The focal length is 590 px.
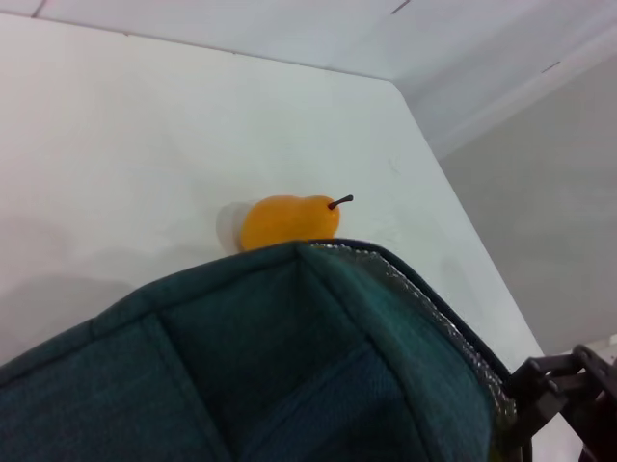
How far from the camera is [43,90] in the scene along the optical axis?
0.38 metres

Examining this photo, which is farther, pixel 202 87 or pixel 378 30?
pixel 378 30

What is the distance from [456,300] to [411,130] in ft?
0.89

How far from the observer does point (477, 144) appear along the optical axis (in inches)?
59.04

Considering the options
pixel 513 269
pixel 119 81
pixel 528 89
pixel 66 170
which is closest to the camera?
pixel 66 170

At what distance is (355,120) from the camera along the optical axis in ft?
2.37

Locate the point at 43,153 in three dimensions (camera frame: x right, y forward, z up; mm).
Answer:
(-158, 363, 49)

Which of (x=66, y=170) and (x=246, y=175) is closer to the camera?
(x=66, y=170)

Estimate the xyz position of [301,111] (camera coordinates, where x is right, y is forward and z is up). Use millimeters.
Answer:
(-1, 631, 132)

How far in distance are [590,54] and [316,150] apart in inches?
34.54

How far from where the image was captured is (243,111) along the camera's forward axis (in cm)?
54.7

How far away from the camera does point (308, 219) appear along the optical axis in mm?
415

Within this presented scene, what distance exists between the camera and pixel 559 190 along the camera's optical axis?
141.9 cm

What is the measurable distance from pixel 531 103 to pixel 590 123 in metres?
0.14

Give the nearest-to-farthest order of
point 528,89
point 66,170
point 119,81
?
1. point 66,170
2. point 119,81
3. point 528,89

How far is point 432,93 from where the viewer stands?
1.01m

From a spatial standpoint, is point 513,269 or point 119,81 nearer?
point 119,81

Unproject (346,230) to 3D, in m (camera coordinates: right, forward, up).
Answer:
(0.045, 0.592, 0.003)

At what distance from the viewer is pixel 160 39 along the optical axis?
49.8 cm

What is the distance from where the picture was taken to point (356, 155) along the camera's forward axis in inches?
26.86

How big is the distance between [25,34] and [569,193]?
130.7 centimetres

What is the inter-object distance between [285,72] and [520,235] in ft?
3.38

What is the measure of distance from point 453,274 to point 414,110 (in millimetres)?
416
